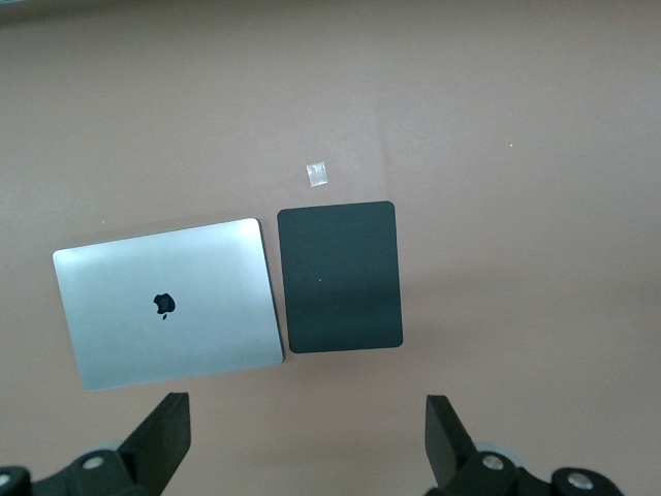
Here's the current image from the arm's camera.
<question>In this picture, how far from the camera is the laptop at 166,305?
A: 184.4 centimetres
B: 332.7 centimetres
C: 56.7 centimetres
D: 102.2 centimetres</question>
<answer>C: 56.7 centimetres</answer>
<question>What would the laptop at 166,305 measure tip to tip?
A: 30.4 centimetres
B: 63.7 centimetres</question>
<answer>A: 30.4 centimetres</answer>
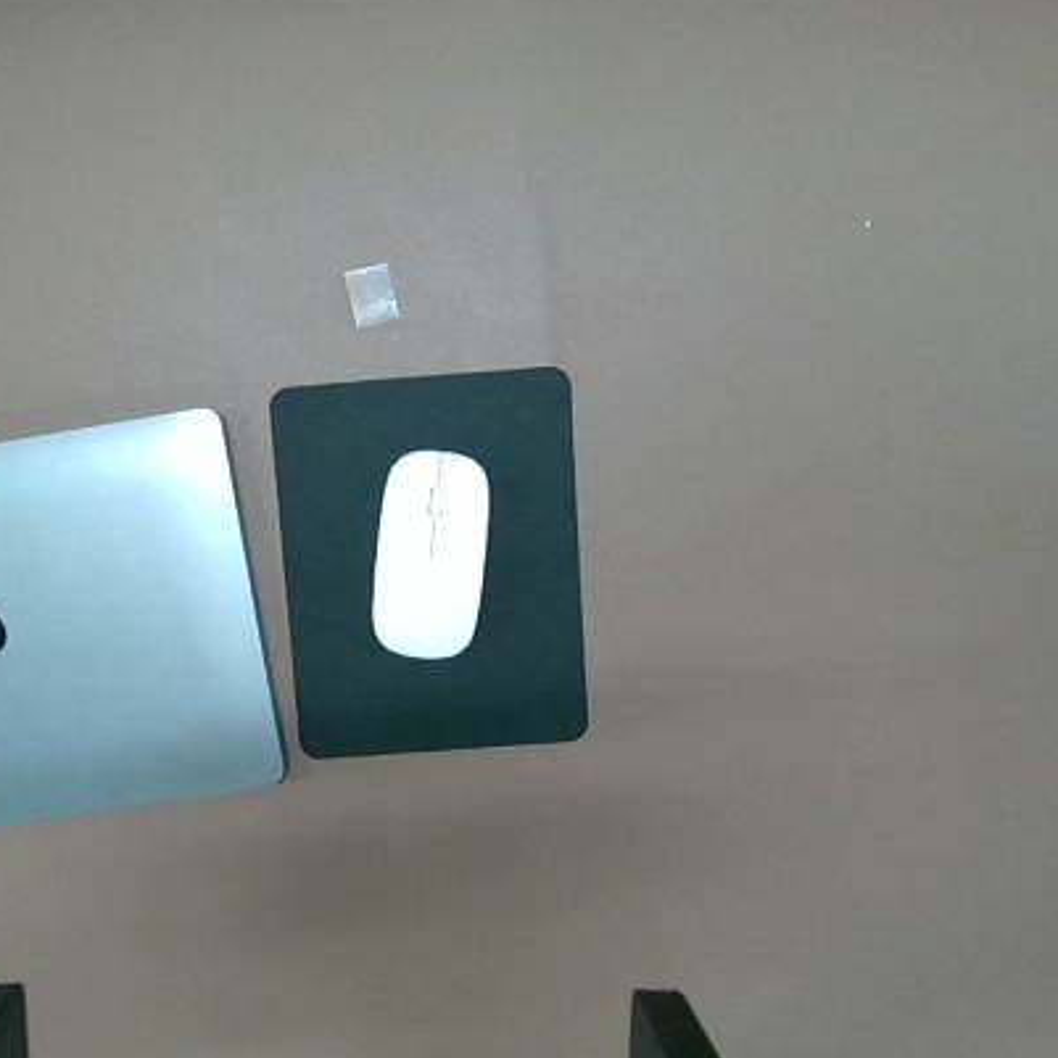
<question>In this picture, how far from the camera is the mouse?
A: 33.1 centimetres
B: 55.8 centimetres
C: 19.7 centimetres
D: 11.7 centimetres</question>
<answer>B: 55.8 centimetres</answer>
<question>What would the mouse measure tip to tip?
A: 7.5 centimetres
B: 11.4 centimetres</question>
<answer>B: 11.4 centimetres</answer>
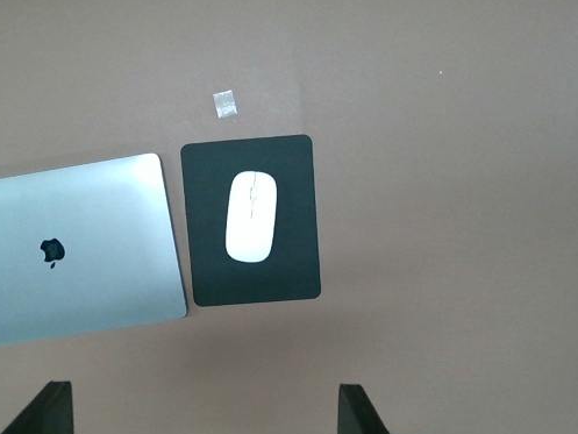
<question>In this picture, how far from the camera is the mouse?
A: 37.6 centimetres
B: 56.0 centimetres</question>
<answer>B: 56.0 centimetres</answer>
